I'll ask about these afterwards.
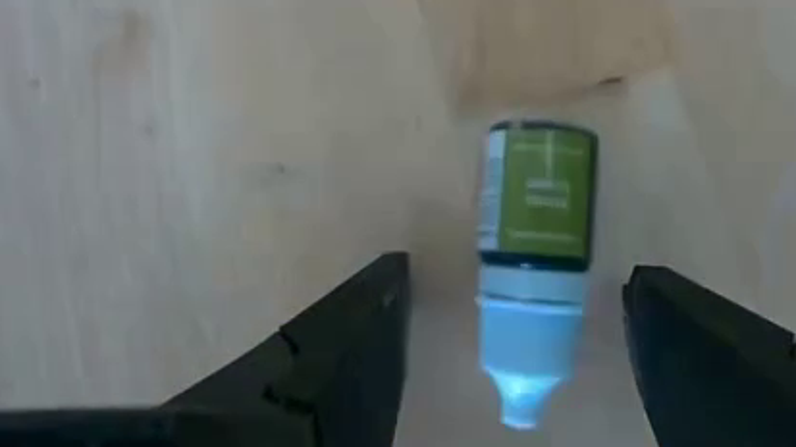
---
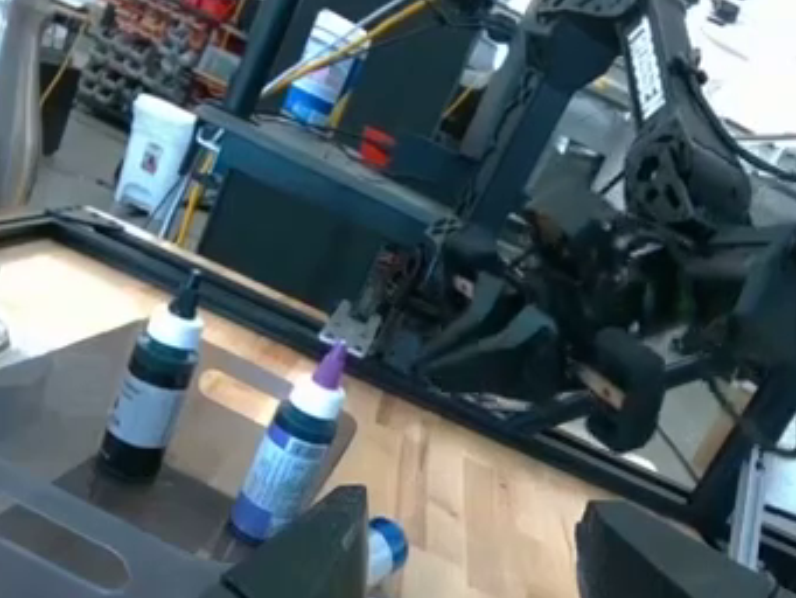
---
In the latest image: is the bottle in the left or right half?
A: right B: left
B
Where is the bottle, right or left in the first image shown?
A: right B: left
A
